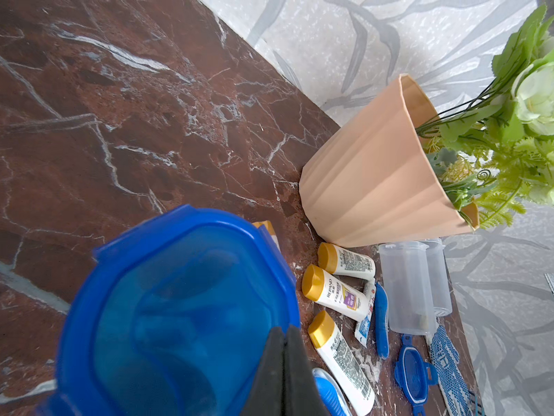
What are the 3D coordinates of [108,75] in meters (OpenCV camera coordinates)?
(-0.173, -0.128, 0.243)

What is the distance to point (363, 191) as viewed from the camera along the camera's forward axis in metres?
0.270

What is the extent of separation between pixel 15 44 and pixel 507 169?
0.492 meters

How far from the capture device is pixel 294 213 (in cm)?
35.3

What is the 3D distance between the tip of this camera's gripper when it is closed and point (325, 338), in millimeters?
217

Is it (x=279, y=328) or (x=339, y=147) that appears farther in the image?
(x=339, y=147)

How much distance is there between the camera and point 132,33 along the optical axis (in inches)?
10.90

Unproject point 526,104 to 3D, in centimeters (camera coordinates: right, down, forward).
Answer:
(21.5, -8.3, 19.5)

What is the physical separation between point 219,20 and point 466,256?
3.010ft

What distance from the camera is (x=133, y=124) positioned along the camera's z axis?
24.2 cm

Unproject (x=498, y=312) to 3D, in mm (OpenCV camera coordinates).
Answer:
(627, 277, 644)

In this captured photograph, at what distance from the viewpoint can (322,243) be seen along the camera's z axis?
1.155ft

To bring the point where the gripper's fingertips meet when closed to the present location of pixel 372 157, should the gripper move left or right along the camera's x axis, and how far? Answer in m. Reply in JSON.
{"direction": "right", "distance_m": 0.103}

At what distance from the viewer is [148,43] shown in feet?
0.935

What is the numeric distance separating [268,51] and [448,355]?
2.346 feet

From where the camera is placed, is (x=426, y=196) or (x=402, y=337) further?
(x=402, y=337)

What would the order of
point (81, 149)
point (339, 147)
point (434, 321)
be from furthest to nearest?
point (434, 321), point (339, 147), point (81, 149)

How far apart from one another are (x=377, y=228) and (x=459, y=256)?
2.279 feet

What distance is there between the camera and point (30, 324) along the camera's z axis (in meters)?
0.157

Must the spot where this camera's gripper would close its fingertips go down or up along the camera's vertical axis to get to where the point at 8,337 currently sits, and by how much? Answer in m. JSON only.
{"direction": "down", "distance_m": 0.025}

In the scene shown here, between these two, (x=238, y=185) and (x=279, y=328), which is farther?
(x=238, y=185)

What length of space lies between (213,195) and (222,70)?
19.9 centimetres

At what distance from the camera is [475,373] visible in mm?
636

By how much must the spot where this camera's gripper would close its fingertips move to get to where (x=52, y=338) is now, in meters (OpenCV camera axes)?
(-0.154, 0.032, 0.065)

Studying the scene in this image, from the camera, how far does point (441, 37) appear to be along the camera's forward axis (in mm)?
421

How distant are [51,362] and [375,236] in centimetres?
31.9

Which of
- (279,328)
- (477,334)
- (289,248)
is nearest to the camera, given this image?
(279,328)
